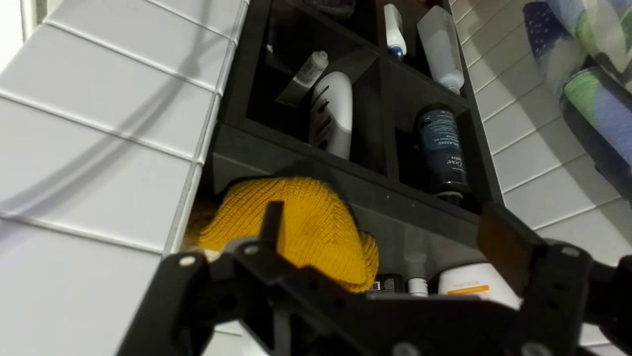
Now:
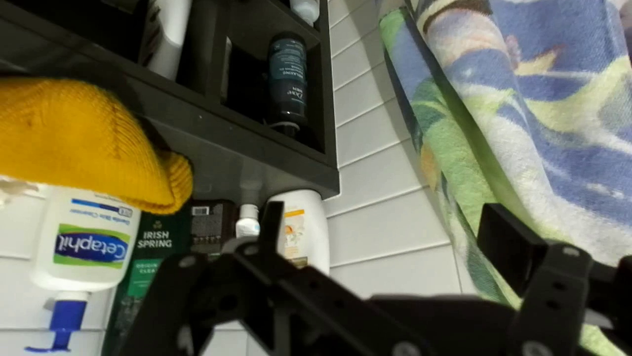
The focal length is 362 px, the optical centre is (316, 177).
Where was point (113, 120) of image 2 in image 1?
[333, 209]
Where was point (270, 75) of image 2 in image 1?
[424, 146]
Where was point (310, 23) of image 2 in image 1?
[456, 92]
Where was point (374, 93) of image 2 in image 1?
[546, 155]
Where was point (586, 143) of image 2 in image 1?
out of view
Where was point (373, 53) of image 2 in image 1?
[536, 113]
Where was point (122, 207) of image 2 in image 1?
hidden
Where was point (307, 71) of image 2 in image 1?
[461, 139]
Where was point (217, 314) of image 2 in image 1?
on the gripper
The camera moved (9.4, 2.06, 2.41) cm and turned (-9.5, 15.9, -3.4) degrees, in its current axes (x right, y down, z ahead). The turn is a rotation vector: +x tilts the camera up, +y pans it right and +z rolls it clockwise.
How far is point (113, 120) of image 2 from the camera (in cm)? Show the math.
In image 1: (333, 209)
Lens distortion: small
Without the rotation = (333, 209) rotated by (9.5, -15.9, 3.4) degrees = (231, 146)
Disparity in x = 231 - 113 = 118 px
Pixels from centre = 231 - 316 = -85 px
Depth = (focal length × move right - pixels from centre × move ahead) / disparity = (362 × 9.4 - (-85) × 2.41) / 118 = (3402.8 - (-204.85)) / 118 = 3607.65 / 118 = 30.6 cm
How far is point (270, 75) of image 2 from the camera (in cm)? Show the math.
In image 1: (424, 146)
Lens distortion: small
Without the rotation = (424, 146) rotated by (9.5, -15.9, 3.4) degrees = (325, 90)
Disparity in x = 325 - 270 = 55 px
Pixels from centre = 325 - 316 = 9 px
Depth = (focal length × move right - pixels from centre × move ahead) / disparity = (362 × 9.4 - 9 × 2.41) / 55 = (3402.8 - 21.69) / 55 = 3381.11 / 55 = 61.5 cm
